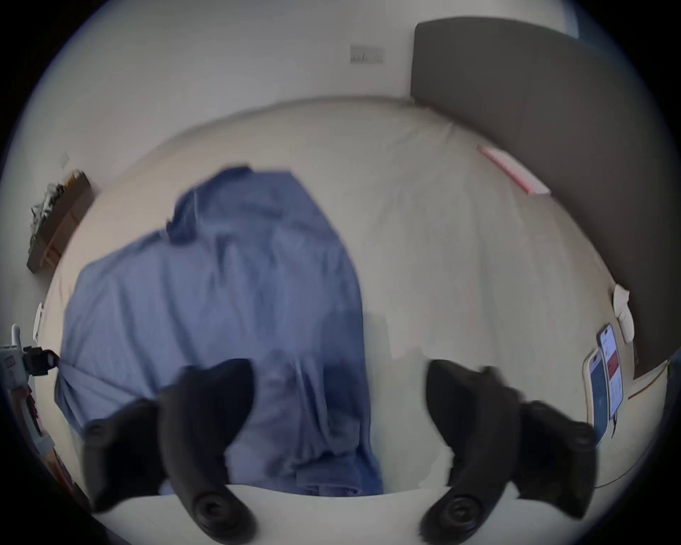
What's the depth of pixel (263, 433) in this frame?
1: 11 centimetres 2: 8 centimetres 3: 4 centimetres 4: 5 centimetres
1
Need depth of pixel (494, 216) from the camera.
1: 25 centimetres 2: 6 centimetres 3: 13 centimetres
1
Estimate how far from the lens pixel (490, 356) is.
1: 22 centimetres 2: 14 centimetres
2
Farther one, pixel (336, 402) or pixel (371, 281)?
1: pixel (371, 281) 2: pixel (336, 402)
1
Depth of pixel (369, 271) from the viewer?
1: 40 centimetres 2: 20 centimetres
2
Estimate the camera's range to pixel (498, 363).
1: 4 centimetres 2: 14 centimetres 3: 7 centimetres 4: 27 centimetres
2
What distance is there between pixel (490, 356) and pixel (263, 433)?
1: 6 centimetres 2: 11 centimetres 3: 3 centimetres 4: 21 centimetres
4
